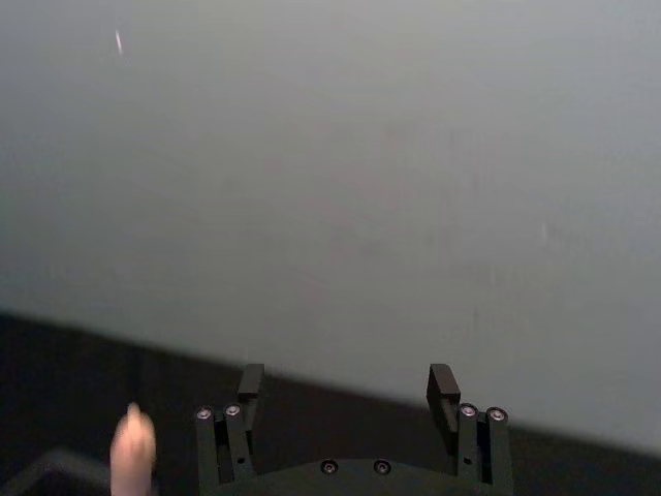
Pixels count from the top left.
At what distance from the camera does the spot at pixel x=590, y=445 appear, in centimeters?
Approximately 38.8 centimeters.
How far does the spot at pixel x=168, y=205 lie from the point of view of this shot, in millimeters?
Approximately 466 millimeters.
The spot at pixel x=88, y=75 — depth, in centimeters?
Approximately 44.8 centimeters.
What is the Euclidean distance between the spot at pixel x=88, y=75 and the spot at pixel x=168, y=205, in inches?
Approximately 6.5 inches.
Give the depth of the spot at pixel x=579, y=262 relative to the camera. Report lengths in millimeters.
Approximately 369 millimeters.
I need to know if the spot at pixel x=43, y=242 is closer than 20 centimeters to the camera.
No.
